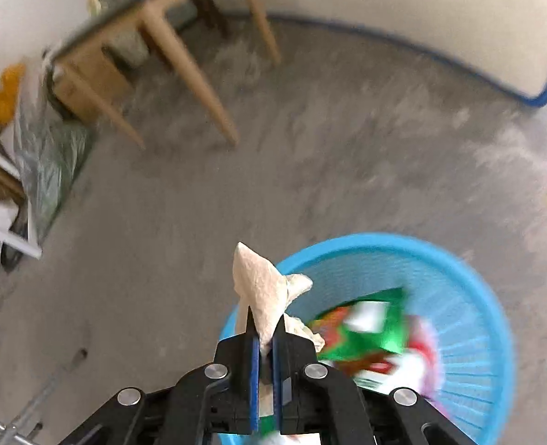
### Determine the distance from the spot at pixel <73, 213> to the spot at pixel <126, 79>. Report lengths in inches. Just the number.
27.4

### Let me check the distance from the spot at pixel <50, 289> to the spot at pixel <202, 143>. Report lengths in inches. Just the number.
26.5

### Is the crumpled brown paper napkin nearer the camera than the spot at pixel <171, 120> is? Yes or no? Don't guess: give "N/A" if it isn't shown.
yes

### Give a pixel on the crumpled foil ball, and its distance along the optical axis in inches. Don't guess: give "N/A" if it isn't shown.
N/A

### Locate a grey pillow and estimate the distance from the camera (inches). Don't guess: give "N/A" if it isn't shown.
N/A

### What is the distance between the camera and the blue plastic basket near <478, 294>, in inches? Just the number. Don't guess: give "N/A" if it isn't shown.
7.2

